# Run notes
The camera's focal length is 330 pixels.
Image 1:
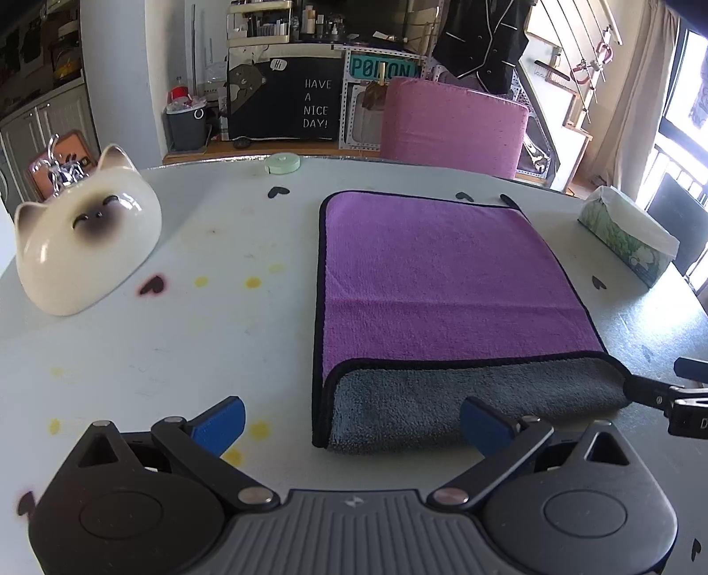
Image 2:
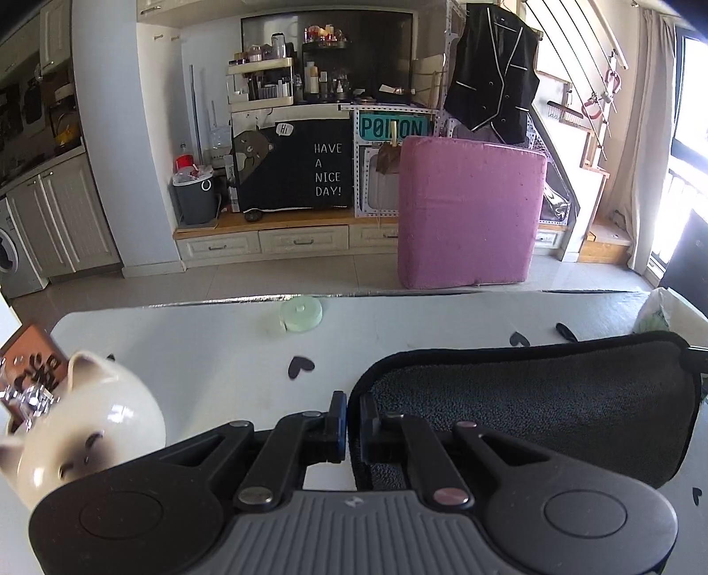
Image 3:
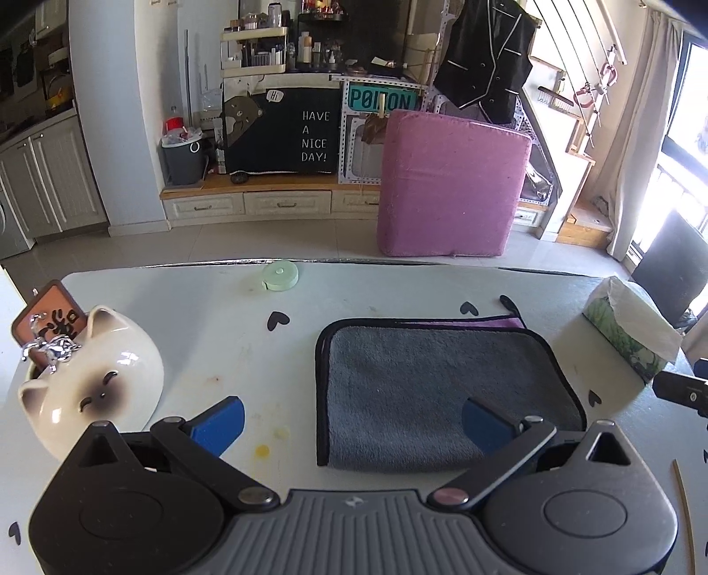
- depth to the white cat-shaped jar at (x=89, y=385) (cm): 21.5
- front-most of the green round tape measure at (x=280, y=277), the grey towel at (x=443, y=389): grey towel
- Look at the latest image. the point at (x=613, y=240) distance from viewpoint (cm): 193.8
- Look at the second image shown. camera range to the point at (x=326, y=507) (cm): 5.8
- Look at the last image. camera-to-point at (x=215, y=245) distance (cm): 163.1
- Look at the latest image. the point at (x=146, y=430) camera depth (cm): 28.6
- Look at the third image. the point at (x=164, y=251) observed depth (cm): 158.6
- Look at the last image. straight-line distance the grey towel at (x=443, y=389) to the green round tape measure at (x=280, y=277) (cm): 25.0
